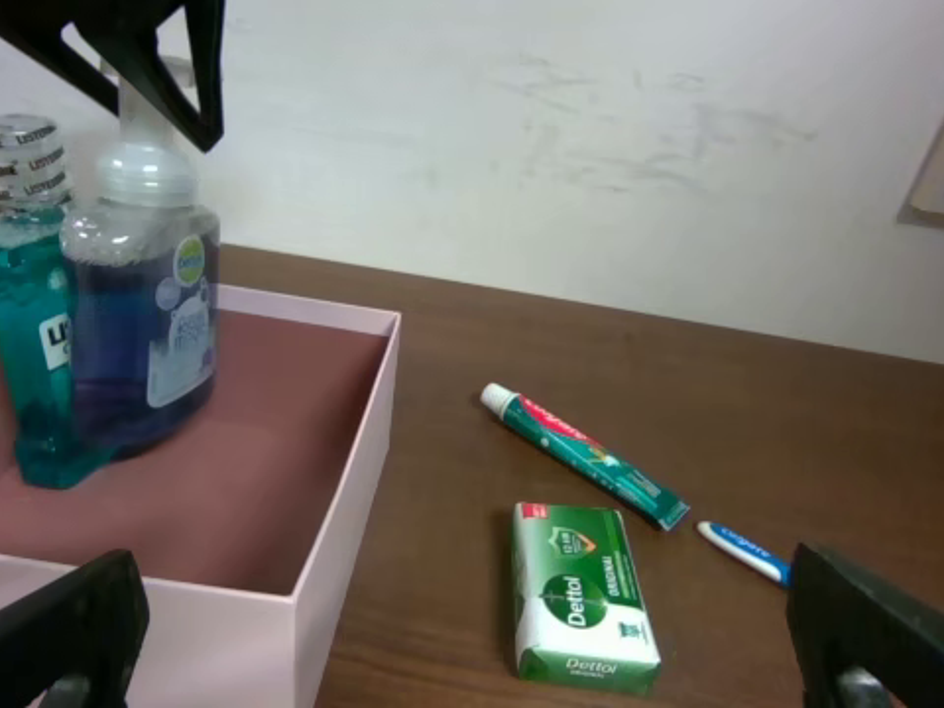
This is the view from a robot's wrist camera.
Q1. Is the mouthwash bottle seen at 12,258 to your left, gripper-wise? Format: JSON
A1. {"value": true}

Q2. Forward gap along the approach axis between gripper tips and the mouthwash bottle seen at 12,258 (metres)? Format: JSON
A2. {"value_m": 0.181}

